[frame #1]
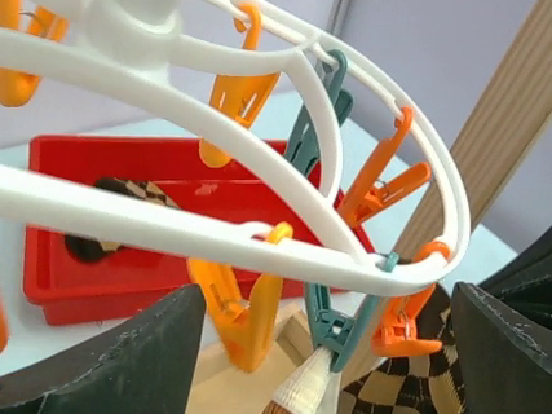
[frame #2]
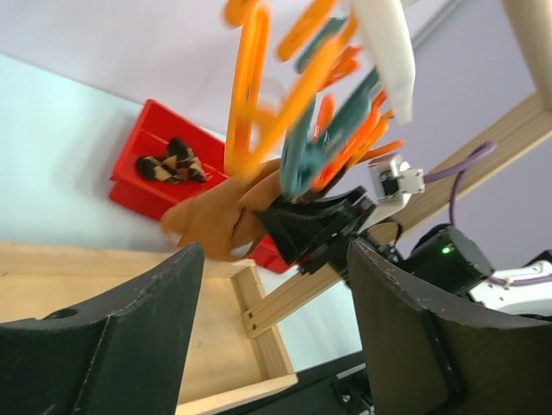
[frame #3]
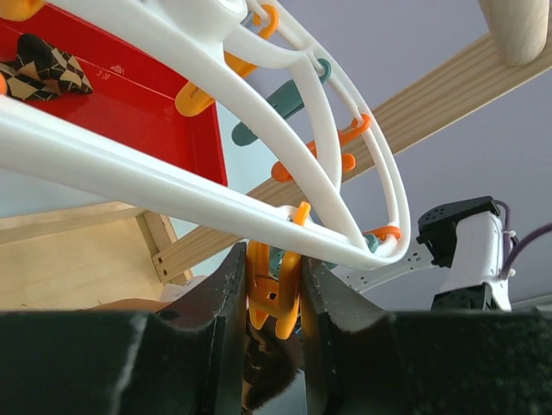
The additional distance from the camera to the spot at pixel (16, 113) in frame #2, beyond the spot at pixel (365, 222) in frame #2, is 0.259 m.
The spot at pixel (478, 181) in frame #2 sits 0.391 m from the camera.
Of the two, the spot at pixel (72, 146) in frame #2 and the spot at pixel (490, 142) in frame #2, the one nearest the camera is the spot at pixel (490, 142) in frame #2.
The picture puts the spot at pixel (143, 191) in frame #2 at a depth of 0.578 m.
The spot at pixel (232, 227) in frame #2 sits 0.390 m from the camera.
